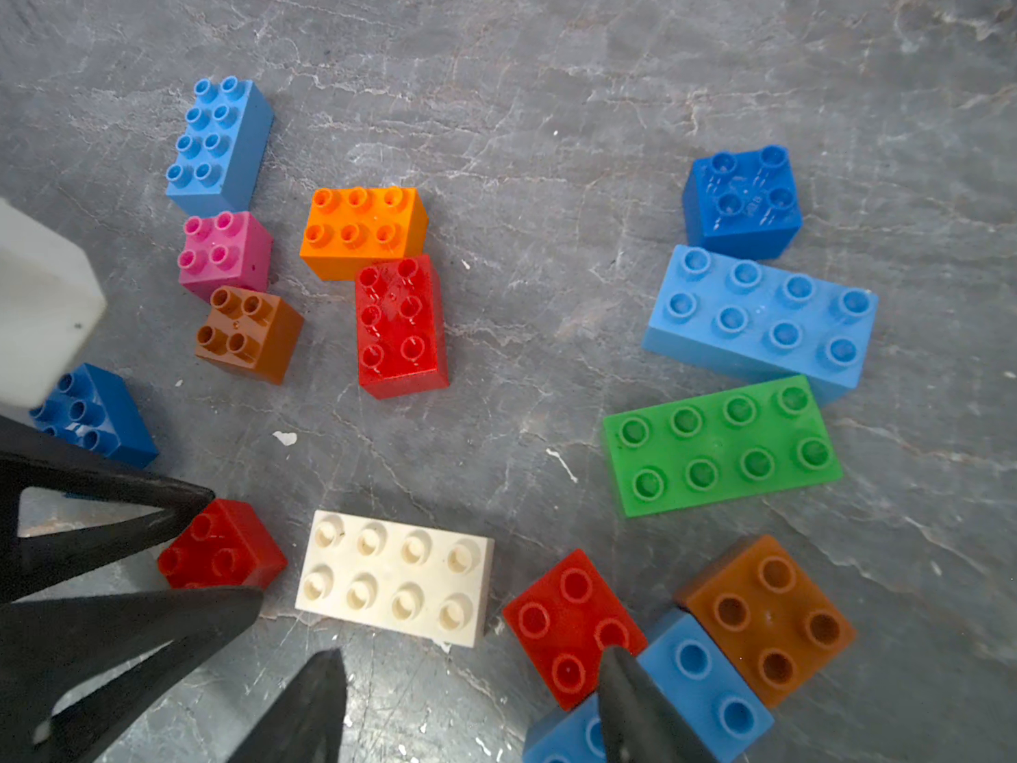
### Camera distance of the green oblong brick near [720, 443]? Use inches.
6 in or so.

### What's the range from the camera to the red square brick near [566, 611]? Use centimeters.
The red square brick near [566, 611] sits about 14 cm away.

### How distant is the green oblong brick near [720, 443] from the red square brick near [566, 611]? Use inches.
Around 3 in.

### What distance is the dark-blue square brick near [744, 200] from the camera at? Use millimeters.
It's about 159 mm away.

